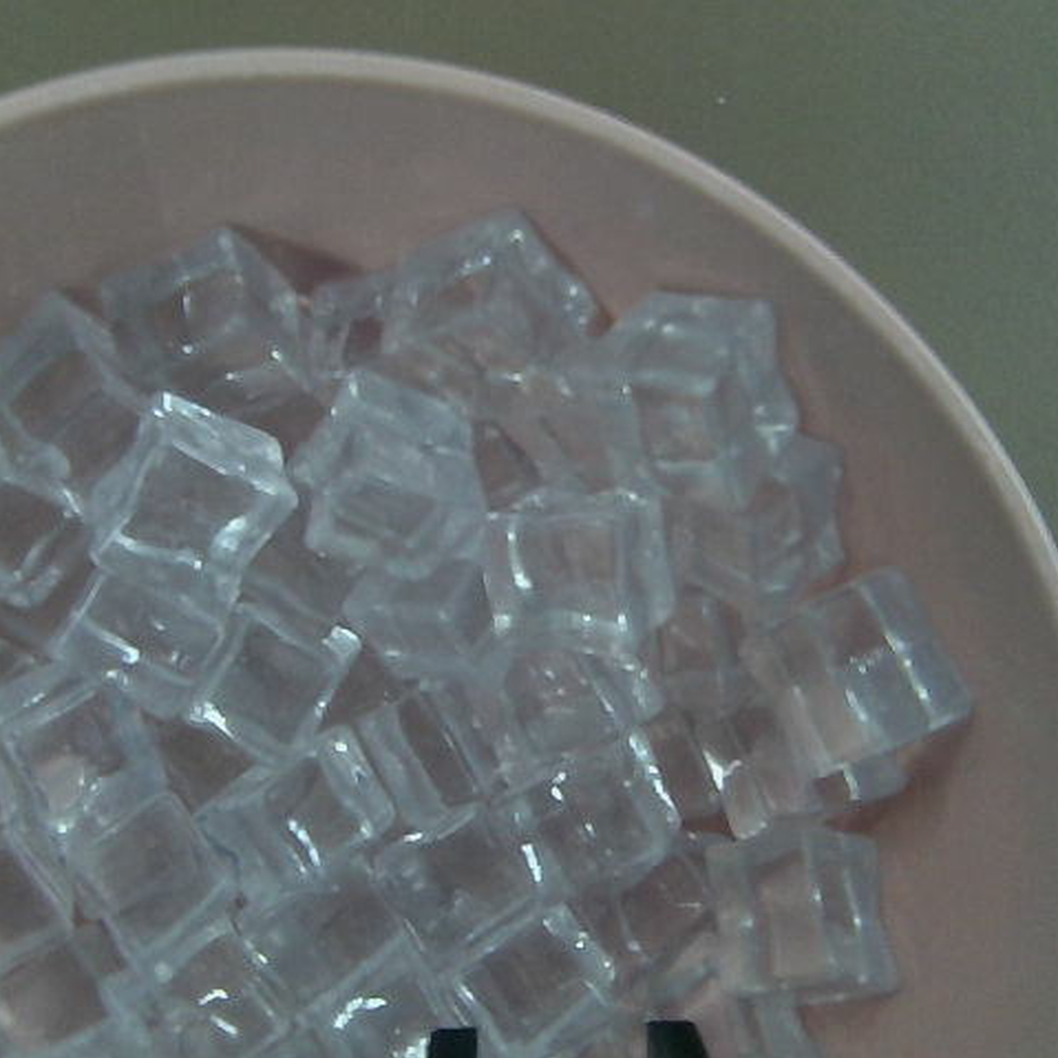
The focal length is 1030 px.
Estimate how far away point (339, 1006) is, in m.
0.17
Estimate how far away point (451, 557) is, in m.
0.17
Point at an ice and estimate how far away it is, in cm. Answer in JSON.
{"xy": [197, 495], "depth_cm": 16.9}
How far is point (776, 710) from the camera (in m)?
0.17
